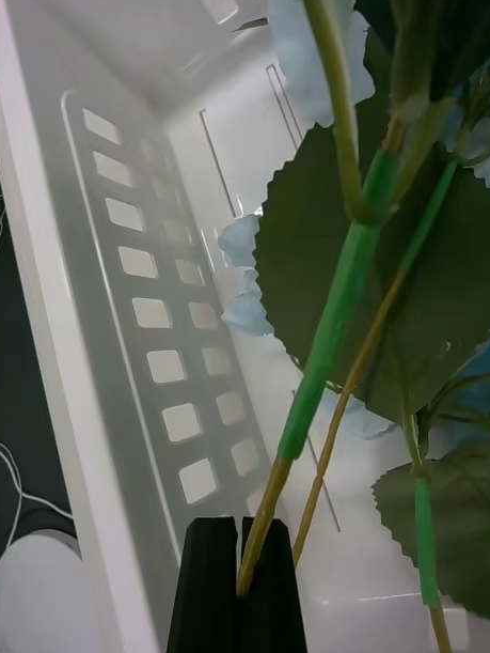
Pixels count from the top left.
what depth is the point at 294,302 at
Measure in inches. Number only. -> 6.3
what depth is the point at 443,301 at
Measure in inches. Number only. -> 5.3
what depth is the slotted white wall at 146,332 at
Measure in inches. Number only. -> 7.3
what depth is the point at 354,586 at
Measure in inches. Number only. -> 8.2
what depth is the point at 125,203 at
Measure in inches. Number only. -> 8.1
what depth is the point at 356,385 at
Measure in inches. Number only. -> 5.8
